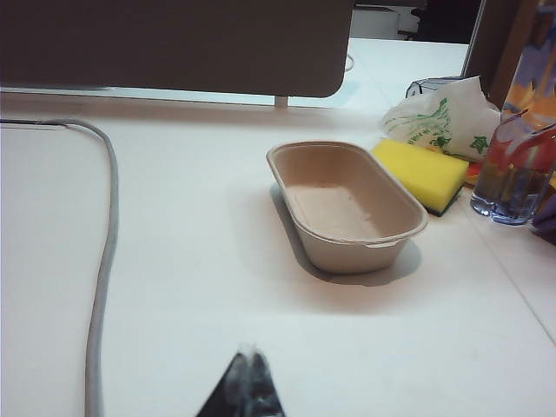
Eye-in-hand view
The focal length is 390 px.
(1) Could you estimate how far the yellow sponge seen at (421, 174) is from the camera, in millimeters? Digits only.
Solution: 409
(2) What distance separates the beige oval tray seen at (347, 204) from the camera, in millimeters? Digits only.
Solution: 412
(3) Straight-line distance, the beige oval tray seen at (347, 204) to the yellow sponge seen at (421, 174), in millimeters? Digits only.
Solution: 82
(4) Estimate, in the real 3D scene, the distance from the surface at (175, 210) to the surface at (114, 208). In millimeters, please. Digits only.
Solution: 60
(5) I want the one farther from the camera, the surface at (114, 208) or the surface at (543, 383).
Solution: surface at (114, 208)
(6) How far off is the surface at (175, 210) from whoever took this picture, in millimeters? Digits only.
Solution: 393
